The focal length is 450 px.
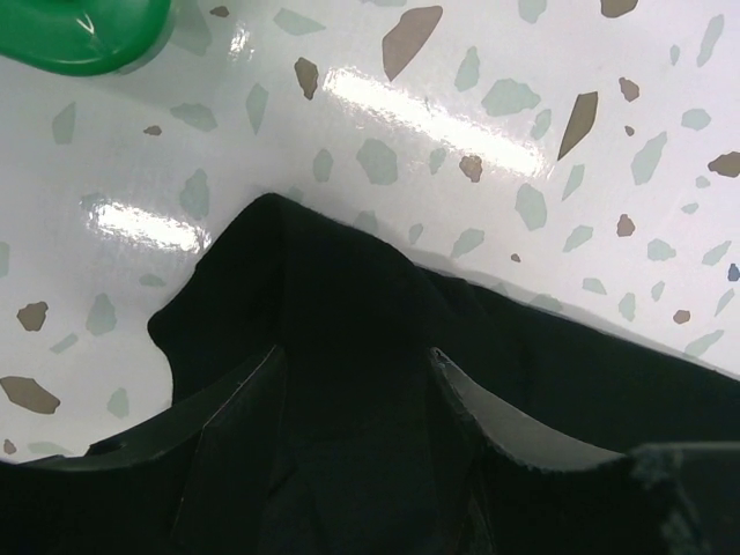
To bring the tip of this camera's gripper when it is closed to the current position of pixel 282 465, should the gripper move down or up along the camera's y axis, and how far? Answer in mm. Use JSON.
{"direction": "down", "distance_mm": 57}

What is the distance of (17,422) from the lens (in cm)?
16.9

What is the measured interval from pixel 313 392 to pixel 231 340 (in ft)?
0.13

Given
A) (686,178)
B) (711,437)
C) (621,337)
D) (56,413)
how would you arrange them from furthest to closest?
(711,437) → (621,337) → (686,178) → (56,413)

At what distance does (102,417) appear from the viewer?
176 mm

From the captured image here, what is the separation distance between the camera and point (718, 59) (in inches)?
6.87

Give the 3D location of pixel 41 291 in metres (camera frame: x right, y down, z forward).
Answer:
(-0.116, 0.004, 0.154)

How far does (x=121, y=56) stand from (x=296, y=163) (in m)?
0.07

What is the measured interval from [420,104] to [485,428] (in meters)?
0.12

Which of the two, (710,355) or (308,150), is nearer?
(308,150)

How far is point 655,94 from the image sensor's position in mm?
175

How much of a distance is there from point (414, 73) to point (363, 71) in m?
0.02

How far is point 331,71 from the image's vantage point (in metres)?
0.15

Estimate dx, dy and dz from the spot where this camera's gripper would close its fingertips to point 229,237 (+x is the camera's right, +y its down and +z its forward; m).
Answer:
(-0.044, -0.040, 0.012)

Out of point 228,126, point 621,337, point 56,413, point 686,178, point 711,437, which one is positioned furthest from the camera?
point 711,437

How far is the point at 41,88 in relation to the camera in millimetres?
133

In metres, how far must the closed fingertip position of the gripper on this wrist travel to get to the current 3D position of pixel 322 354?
0.03

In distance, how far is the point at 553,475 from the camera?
44 millimetres

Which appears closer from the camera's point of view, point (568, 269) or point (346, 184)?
point (346, 184)

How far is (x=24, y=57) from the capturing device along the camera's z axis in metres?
0.08

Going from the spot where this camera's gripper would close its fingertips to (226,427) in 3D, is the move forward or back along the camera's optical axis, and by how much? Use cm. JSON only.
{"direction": "back", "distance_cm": 6.0}

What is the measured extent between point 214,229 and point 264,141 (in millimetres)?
35

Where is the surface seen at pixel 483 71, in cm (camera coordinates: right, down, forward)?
(3.7, -7.4, 15.8)

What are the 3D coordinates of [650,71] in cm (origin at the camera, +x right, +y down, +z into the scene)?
(10.4, -8.0, 17.0)

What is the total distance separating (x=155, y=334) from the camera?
0.549 feet

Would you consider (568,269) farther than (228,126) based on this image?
Yes

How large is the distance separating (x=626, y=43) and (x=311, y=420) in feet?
0.62
